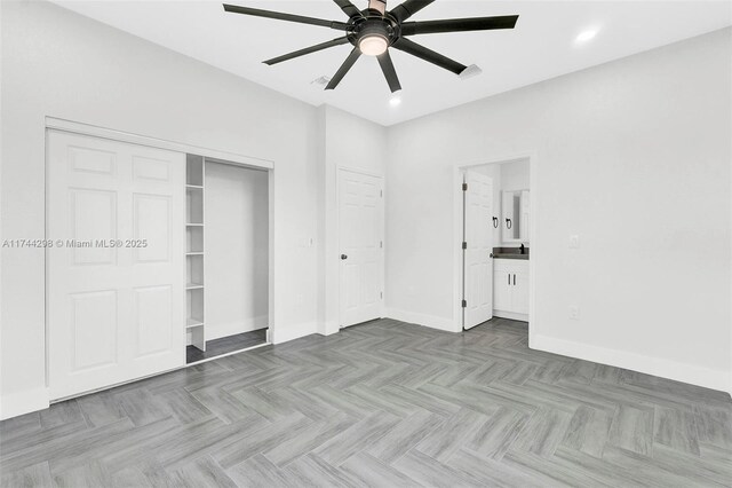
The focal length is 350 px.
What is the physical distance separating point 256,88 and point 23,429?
3.52m

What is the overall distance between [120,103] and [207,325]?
2.51 meters

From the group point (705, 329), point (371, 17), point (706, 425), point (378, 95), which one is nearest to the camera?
point (371, 17)

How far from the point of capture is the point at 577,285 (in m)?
3.66

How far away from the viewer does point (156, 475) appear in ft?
6.19

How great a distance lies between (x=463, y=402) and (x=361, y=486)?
3.90 ft

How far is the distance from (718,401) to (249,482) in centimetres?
343

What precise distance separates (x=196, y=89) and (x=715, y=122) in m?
4.63

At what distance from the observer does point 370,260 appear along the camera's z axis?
517 centimetres

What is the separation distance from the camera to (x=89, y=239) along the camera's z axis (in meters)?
2.82

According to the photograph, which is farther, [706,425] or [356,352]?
[356,352]

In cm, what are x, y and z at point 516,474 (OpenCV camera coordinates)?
(81, 124, 189)

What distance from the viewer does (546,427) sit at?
2352 millimetres

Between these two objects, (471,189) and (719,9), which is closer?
(719,9)

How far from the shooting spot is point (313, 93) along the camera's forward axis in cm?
418

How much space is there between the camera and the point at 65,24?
2.70 metres

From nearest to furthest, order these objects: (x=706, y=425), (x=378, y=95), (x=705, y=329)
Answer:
(x=706, y=425) < (x=705, y=329) < (x=378, y=95)

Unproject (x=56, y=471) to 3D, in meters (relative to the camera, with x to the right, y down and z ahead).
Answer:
(-1.68, 1.24, 1.92)

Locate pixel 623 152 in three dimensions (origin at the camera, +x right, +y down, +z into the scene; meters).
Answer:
(2.46, -0.87, 3.36)

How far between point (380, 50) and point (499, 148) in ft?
8.47

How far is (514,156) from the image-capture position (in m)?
4.07

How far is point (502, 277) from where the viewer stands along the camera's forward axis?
5363 millimetres

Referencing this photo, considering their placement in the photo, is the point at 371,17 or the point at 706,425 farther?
the point at 706,425
